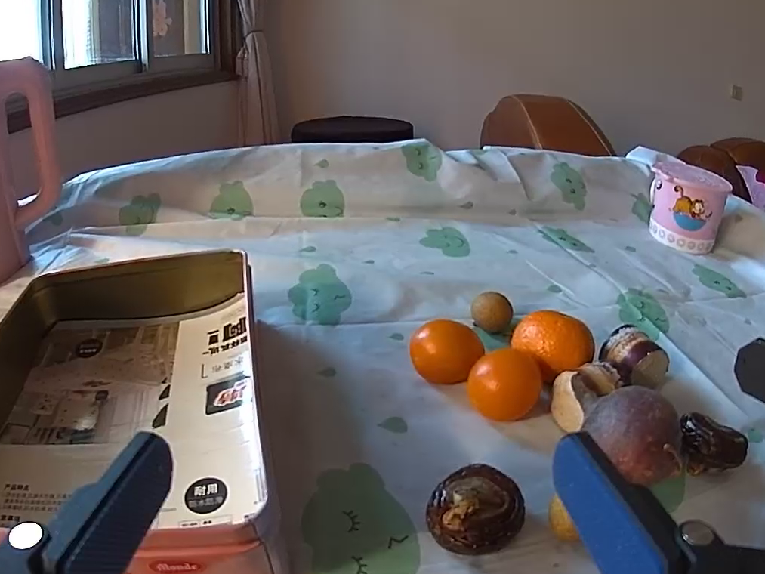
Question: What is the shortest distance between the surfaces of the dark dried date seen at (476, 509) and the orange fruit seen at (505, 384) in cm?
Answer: 4.5

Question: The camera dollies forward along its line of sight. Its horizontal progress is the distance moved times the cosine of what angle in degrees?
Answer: 28

